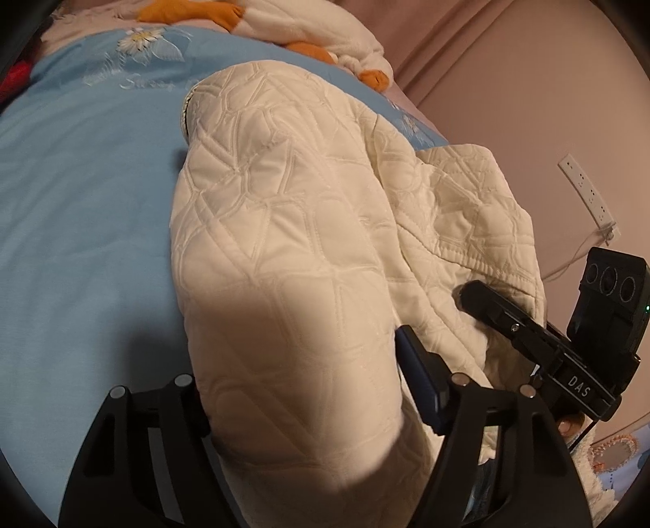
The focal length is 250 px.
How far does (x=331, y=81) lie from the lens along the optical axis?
1.188ft

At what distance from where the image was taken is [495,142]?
0.918 metres

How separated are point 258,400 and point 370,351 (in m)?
0.037

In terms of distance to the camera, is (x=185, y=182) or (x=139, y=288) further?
(x=139, y=288)

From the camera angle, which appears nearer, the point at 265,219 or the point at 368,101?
the point at 265,219

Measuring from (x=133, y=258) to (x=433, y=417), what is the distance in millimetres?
193

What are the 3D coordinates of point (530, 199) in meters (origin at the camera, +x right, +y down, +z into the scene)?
(0.915, -0.303, 0.809)

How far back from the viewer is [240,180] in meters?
0.086

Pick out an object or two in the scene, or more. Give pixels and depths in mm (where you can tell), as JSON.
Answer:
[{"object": "cream quilted jacket", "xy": [284, 227], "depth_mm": 79}, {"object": "blue duvet", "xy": [81, 211]}]

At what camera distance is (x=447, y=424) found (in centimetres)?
5.8

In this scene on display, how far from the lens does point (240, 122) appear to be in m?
0.092

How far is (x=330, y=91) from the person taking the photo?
5.24 inches

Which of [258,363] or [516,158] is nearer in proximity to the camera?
[258,363]

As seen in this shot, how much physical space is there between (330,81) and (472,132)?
3.535 feet

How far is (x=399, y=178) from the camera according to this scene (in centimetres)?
14.1

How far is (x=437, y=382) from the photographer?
69mm

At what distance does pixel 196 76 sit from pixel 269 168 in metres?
0.341

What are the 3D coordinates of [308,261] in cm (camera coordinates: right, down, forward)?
(-0.5, -0.2, 7.7)
